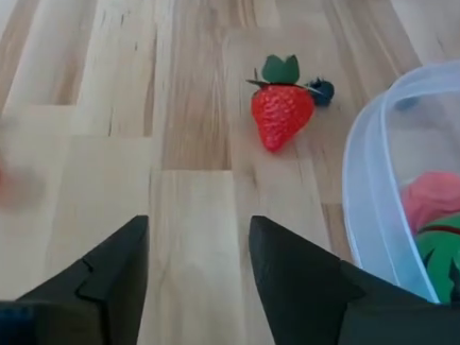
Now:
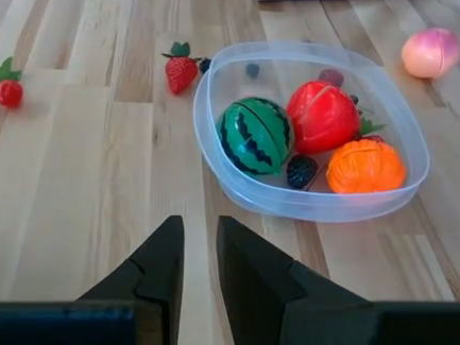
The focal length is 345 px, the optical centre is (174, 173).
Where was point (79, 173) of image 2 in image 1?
hidden
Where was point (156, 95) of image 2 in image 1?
[236, 151]
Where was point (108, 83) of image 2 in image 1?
[150, 129]
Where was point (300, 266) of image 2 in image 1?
on the gripper
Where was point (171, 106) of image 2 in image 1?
[266, 176]
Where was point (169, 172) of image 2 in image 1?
hidden
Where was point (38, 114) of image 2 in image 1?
[27, 198]
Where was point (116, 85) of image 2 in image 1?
[163, 134]
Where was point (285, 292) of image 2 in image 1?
on the gripper
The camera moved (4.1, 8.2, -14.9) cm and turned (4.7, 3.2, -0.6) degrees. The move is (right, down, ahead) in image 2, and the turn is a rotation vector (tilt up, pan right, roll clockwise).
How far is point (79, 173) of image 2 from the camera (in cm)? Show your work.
In image 1: hidden, so can't triangulate
Depth by eye ≈ 28.4 cm
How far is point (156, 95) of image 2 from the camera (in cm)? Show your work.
In image 1: (236, 151)
Lens distortion: small
With the camera's turn undone = (236, 151) rotated by (-4.7, -3.2, 0.6) degrees = (216, 180)
Shift in y = 180 - 95 = 85 px
Pixels from centre = 180 - 173 = 7 px
Depth = (focal length × move down - pixels from centre × move ahead) / shift = (345 × 8.2 - 7 × (-14.9)) / 85 = (2829 - (-104.3)) / 85 = 2933.3 / 85 = 34.5 cm
